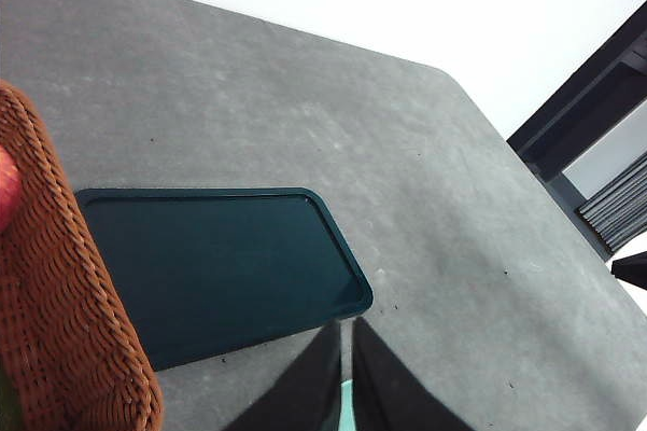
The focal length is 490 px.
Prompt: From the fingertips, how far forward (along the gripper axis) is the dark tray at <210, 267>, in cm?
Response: 27.6 cm

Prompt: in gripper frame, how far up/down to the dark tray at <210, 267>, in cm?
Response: Down: 12.0 cm

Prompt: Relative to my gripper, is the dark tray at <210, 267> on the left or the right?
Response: Left

